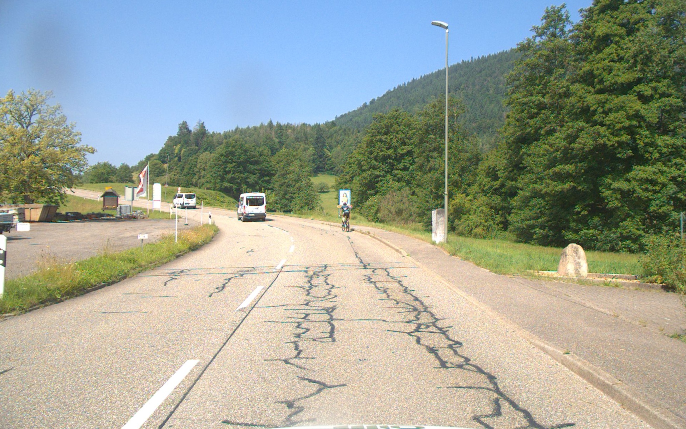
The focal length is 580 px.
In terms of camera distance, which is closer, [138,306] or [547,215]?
[138,306]

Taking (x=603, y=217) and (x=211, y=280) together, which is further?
(x=603, y=217)

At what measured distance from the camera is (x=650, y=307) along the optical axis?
29.6ft

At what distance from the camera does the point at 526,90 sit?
5596 cm

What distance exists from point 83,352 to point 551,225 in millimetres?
47280

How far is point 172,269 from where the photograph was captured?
15.7 meters

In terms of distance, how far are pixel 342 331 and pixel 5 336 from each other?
435 cm

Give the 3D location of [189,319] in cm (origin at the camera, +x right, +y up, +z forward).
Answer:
(-227, -147, 820)

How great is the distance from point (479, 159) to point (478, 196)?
13.4 metres

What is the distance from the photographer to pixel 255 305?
9.29m

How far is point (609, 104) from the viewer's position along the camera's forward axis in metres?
40.4

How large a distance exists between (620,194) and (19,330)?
139 ft

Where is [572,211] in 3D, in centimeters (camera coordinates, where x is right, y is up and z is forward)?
(1801, -1, 4638)

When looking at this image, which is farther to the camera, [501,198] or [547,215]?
[501,198]

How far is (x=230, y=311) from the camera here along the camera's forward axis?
8859 millimetres

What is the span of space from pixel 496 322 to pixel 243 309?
3.87m

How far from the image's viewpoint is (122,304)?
995 cm

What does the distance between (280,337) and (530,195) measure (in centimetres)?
4843

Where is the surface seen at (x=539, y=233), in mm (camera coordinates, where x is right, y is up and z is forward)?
(16214, -1800, 48997)

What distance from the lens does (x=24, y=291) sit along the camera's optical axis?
996 centimetres

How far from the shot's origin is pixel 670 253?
43.9 feet

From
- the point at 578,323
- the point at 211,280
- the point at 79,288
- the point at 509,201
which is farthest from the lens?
the point at 509,201

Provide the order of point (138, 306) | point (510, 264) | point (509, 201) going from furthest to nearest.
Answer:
point (509, 201) > point (510, 264) > point (138, 306)
